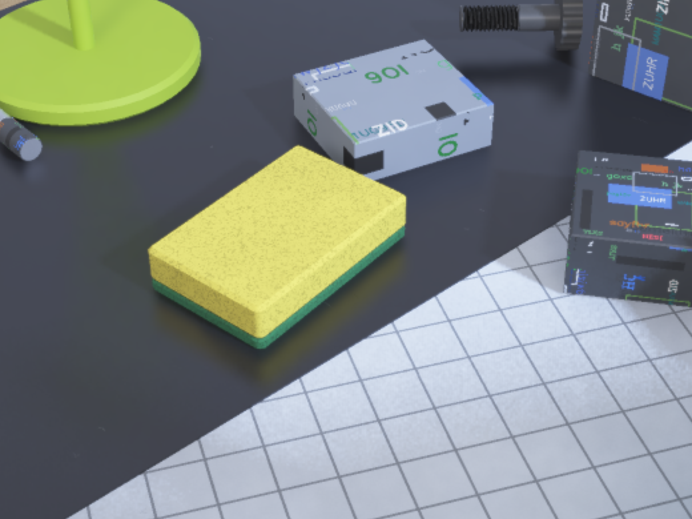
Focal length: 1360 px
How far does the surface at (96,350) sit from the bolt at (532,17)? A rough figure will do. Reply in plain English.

34 centimetres or so.

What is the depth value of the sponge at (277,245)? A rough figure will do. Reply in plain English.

It's 63 centimetres away.

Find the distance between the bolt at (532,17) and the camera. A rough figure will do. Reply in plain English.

80 centimetres or so.

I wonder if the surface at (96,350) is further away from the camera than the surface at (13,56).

No.

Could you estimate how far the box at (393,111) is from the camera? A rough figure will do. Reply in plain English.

Approximately 72 centimetres.

